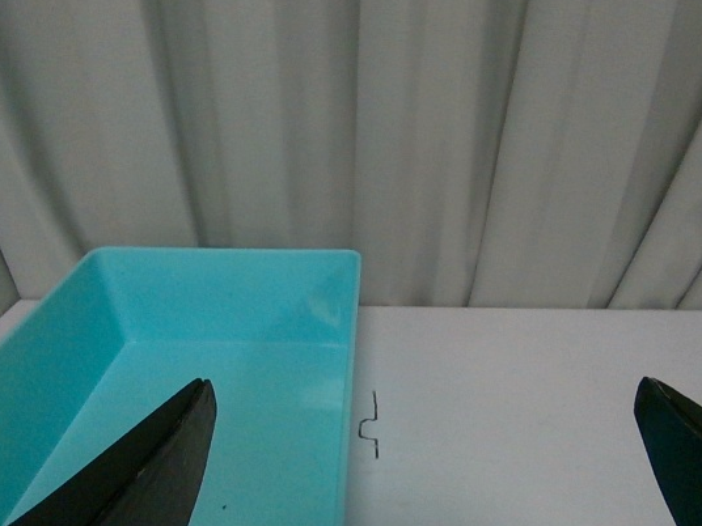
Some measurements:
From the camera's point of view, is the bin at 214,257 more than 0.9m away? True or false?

False

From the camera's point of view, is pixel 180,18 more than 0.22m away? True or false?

True

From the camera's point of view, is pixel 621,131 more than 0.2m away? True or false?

True

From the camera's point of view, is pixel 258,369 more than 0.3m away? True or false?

True

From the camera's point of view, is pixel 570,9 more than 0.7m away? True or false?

False

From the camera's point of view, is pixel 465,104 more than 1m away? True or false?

False

